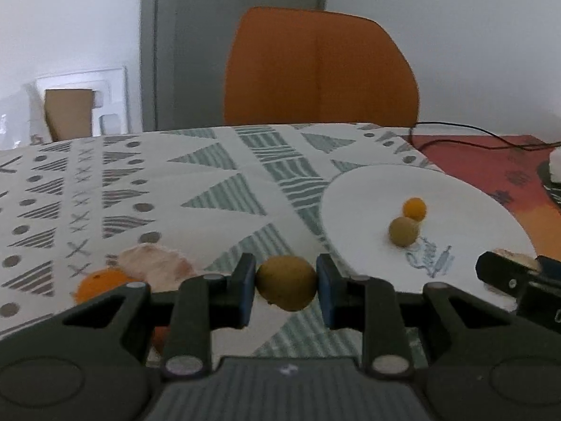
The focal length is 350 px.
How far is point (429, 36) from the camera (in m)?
1.05
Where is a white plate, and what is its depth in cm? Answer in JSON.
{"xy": [457, 204], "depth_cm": 34.2}
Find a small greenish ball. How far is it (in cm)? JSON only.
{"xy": [403, 231], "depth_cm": 29.9}
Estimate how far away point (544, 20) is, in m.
0.64
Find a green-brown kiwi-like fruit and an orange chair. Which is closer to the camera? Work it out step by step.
Green-brown kiwi-like fruit: pixel (286, 283), depth ≈ 13.0 cm
Orange chair: pixel (320, 66), depth ≈ 78.8 cm
Compare the depths: 13.0 < 78.8
Answer: green-brown kiwi-like fruit
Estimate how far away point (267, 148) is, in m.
0.45
